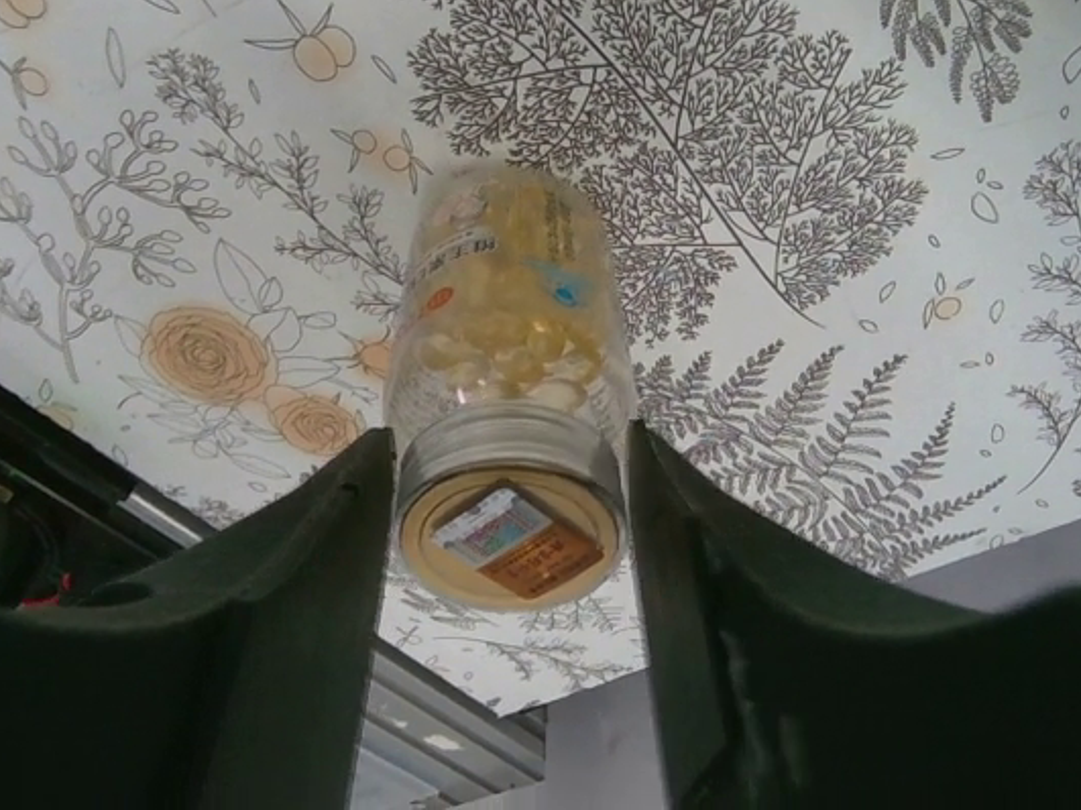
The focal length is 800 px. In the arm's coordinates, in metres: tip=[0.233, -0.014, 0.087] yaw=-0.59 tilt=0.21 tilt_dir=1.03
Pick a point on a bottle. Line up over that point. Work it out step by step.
Bottle: pixel (507, 393)
Where the gripper would land: (508, 433)
Gap right in the picture ≈ 0.000 m
Gap up in the picture ≈ 0.013 m
Picture right, in the arm's axes = (cos(yaw), sin(yaw)) = (cos(-0.59), sin(-0.59)) = (0.831, -0.556)
Picture up, in the arm's axes = (-sin(yaw), cos(yaw)) = (0.556, 0.831)
Move = gap right * picture right + gap up * picture up = 0.000 * (0.831, -0.556) + 0.013 * (0.556, 0.831) = (0.007, 0.011) m
New position = tip + move = (0.233, -0.014) + (0.007, 0.011) = (0.240, -0.003) m
Length of the move = sqrt(0.007^2 + 0.011^2) = 0.013 m
Already lined up (within 0.02 m)? 0.013 < 0.02, so yes
